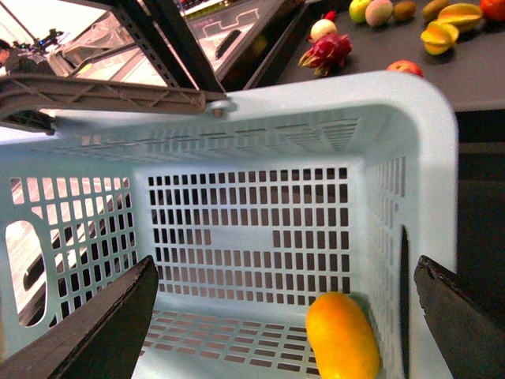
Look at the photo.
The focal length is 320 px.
> If a horizontal line sweeps down the photo from its top edge, which would it touch first, the mango seen at (341,335) or the dragon fruit seen at (327,51)?
the dragon fruit
> If you crop this photo a little at a time from the bottom edge, which of the mango seen at (341,335) or the dragon fruit seen at (327,51) gets cut off first?
the mango
